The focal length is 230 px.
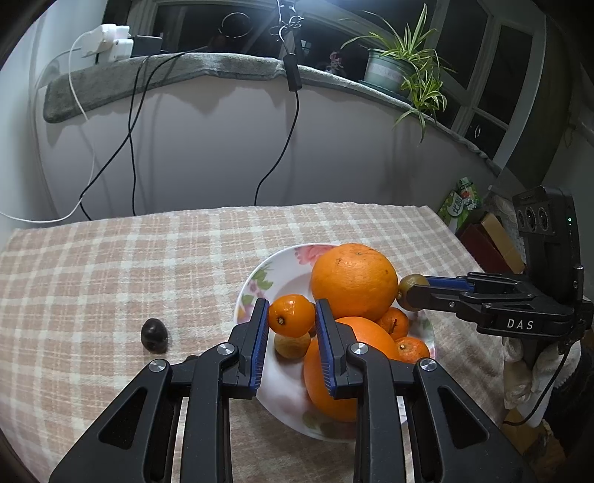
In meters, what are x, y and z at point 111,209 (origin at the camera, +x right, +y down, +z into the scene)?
(-0.370, -0.076, 0.356)

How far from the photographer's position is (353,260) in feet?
0.549

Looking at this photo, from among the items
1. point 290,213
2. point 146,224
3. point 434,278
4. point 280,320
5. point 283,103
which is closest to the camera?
point 280,320

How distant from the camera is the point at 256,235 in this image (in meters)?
0.262

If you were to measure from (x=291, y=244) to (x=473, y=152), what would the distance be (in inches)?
32.19

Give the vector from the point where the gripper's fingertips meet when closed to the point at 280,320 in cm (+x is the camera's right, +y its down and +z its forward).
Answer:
(-0.6, 0.1, -2.1)

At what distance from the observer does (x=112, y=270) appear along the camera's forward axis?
175 mm

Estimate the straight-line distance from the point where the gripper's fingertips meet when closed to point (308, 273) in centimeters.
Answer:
8.5

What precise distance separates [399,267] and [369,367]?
246mm

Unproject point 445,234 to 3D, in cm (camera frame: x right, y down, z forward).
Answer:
(31.0, -2.6, 38.8)

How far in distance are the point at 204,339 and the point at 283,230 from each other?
6.38 inches

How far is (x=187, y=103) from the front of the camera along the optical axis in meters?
0.287

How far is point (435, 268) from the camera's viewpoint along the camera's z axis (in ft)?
0.995

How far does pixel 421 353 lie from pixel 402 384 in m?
0.099

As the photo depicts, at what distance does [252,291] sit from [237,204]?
333 mm

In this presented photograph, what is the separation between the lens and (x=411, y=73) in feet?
1.202

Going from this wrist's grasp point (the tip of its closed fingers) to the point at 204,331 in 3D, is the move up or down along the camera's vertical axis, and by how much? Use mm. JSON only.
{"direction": "down", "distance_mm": 34}

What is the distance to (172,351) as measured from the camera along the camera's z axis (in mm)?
148

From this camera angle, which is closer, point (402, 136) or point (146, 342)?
point (146, 342)

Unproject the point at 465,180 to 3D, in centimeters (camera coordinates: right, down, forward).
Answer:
(64.7, -25.1, 64.7)

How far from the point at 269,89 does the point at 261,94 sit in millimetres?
17

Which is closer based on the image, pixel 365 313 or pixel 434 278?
pixel 365 313

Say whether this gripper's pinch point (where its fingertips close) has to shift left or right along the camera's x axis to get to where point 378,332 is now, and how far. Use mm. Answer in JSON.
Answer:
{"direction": "right", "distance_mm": 53}

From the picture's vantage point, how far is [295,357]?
15.8cm

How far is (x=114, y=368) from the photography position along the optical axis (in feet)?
0.389

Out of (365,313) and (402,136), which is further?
(402,136)

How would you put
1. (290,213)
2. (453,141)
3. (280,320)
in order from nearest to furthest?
(280,320), (290,213), (453,141)
